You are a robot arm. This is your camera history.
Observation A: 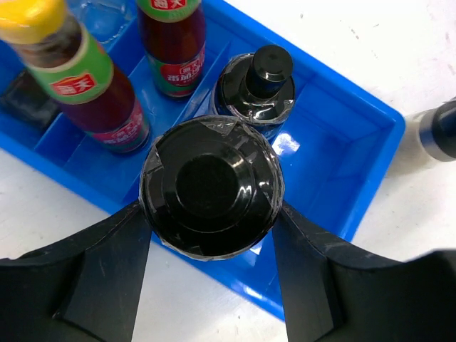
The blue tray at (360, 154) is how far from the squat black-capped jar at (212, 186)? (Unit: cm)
About 21.5 cm
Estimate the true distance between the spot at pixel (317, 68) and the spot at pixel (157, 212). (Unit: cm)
About 19.6 cm
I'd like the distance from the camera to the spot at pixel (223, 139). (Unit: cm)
About 10.9 cm
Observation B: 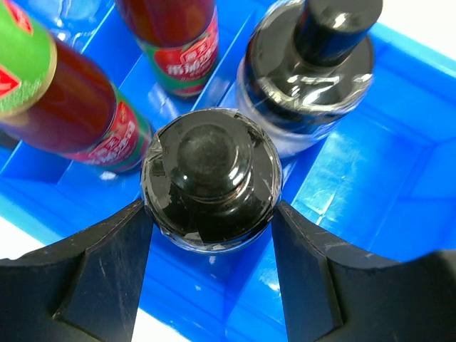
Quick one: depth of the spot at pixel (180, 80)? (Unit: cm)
About 19.0 cm
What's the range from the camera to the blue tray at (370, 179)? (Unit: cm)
About 22.2 cm
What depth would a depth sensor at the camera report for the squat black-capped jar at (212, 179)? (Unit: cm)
About 8.4 cm
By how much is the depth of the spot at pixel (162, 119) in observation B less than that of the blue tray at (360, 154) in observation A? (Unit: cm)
3.6 cm
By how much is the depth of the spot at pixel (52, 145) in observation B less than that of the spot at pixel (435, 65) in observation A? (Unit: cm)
21.8 cm
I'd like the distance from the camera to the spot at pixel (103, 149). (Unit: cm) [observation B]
About 15.9 cm
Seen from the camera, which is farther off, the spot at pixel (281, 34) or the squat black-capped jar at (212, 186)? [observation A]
The spot at pixel (281, 34)
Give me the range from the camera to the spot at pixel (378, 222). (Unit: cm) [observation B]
About 21.8 cm
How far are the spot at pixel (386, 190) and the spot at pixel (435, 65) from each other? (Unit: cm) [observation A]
About 17.7 cm
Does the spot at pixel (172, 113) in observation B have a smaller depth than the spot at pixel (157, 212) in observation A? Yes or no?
No
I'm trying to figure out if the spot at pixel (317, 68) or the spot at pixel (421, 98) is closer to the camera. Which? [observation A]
The spot at pixel (317, 68)
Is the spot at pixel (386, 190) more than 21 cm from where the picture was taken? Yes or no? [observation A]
Yes
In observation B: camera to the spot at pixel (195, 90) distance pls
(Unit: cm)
About 21.0 cm
